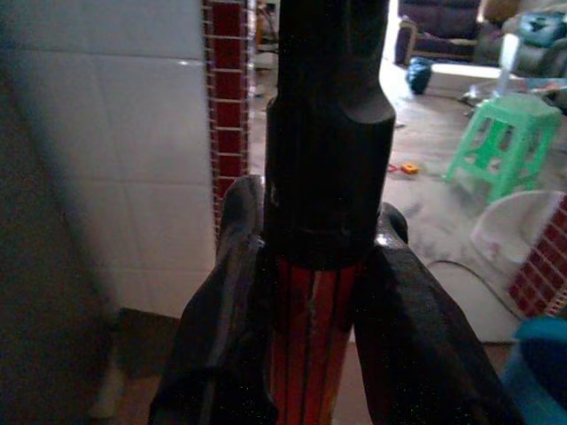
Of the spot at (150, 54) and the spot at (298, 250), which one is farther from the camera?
spot at (150, 54)

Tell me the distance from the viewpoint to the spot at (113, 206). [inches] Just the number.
28.4

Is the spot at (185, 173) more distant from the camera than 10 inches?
Yes

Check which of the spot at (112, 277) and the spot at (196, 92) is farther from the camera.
spot at (112, 277)

